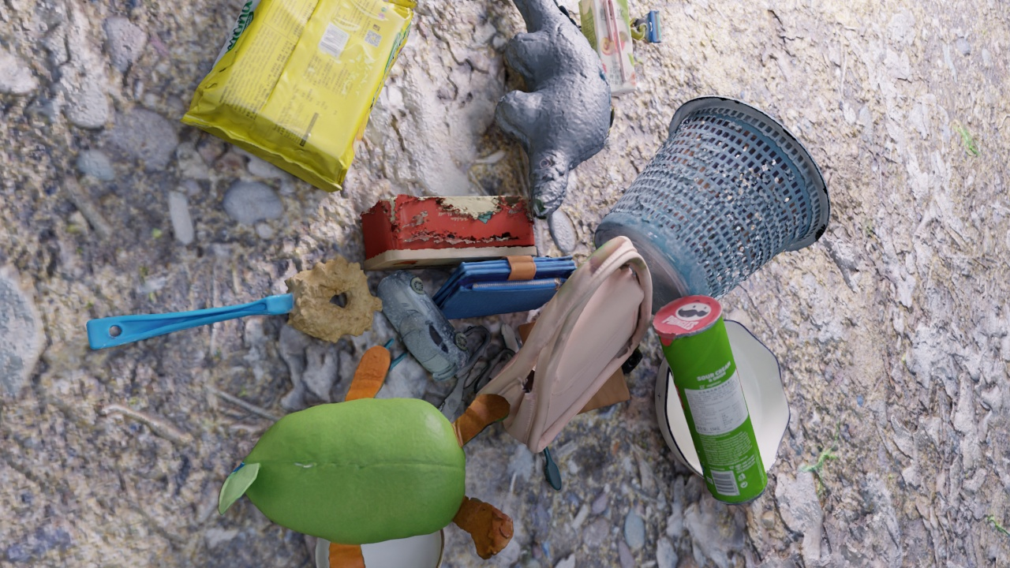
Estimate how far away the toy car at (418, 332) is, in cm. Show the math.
Edges: (384, 277), (458, 372)
Physical size: about 12.1 cm
Apparent size = sqrt((458 - 384)^2 + (372 - 277)^2) = 120 px
Focal length: about 720 px
Depth = focal length * physical size / apparent size = 720 * 12.1 / 120 = 72.6 cm
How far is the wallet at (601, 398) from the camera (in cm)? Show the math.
Edges: (534, 320), (604, 407)
Physical size: about 12.5 cm
Apparent size = sqrt((604 - 534)^2 + (407 - 320)^2) = 112 px
Depth = focal length * physical size / apparent size = 720 * 12.5 / 112 = 80.4 cm
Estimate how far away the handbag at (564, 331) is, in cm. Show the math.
Edges: (645, 261), (504, 426)
Physical size: about 20.3 cm
Apparent size = sqrt((645 - 504)^2 + (426 - 261)^2) = 217 px
Depth = focal length * physical size / apparent size = 720 * 20.3 / 217 = 67.4 cm
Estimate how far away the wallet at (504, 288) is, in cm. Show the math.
Edges: (435, 294), (567, 278)
Physical size: about 13.9 cm
Apparent size = sqrt((567 - 435)^2 + (294 - 278)^2) = 133 px
Depth = focal length * physical size / apparent size = 720 * 13.9 / 133 = 75.2 cm
